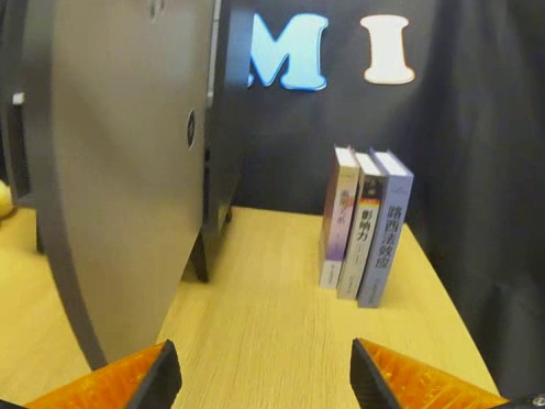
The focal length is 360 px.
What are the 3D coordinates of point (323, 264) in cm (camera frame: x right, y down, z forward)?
(8.4, 11.2, 56.7)

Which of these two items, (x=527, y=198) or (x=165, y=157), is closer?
(x=165, y=157)

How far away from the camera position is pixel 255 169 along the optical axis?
1.033m

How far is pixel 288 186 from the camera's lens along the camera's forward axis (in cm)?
104.4

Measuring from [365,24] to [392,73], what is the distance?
0.203 m

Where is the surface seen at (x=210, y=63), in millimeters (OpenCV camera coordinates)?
(-80, -208, 418)

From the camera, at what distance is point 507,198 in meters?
0.806

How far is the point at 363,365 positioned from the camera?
0.414 ft

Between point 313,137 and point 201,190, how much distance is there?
2.025 ft

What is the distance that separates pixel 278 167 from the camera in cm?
103.3

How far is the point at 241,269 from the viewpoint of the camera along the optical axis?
1.979ft

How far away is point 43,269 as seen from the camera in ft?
1.644

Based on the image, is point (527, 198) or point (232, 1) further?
point (527, 198)

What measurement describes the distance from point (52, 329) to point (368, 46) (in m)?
1.139

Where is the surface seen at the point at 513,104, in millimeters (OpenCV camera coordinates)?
(678, -306, 778)

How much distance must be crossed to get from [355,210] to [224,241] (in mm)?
294

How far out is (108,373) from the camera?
0.357 ft

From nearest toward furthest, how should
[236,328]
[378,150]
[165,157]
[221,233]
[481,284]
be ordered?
[165,157]
[236,328]
[221,233]
[481,284]
[378,150]

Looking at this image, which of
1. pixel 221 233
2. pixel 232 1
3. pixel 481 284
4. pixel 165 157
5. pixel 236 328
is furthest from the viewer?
pixel 481 284

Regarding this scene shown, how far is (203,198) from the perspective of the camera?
506 mm

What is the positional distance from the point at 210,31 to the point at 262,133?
2.057 feet

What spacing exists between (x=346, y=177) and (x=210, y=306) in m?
0.296

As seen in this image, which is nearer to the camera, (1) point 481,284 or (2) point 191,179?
(2) point 191,179
